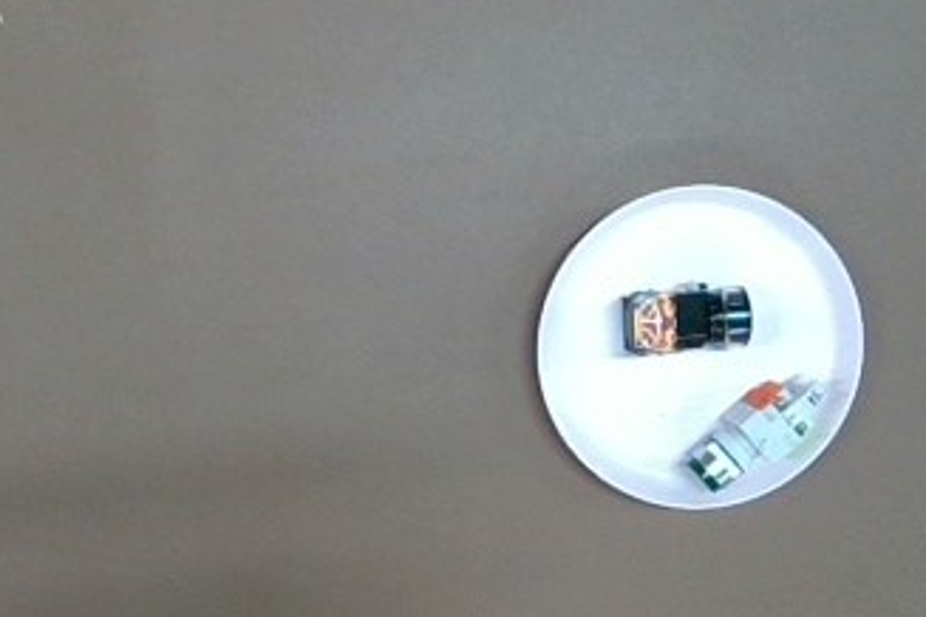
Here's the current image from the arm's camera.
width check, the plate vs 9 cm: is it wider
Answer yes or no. Yes.
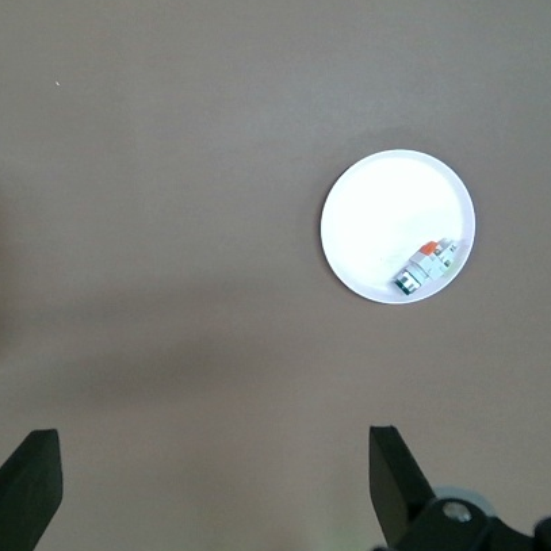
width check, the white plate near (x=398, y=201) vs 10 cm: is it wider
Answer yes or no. Yes.
